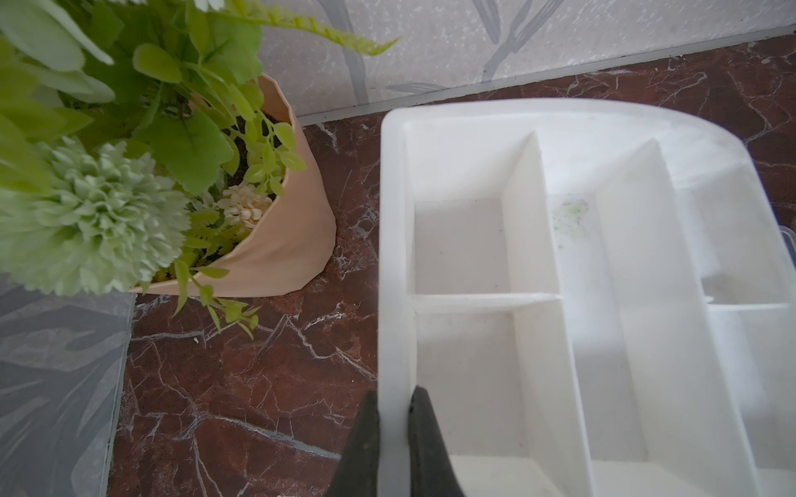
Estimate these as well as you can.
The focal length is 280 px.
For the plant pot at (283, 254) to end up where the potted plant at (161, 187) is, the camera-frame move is 4 mm to the left, 31 mm up and 123 mm back.
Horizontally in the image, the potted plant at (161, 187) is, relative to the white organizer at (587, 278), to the left.
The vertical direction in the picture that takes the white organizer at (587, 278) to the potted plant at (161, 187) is up.
